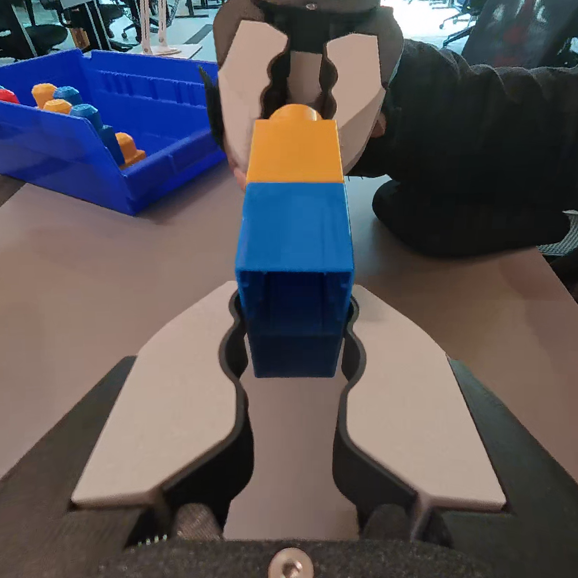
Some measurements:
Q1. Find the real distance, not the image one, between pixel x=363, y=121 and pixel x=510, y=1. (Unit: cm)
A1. 126.3

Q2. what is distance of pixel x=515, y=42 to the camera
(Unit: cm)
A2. 100.7

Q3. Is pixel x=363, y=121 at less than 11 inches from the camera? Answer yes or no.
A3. Yes.

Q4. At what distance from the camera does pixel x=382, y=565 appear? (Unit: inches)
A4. 1.8

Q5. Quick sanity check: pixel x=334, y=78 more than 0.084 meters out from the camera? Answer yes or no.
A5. Yes.

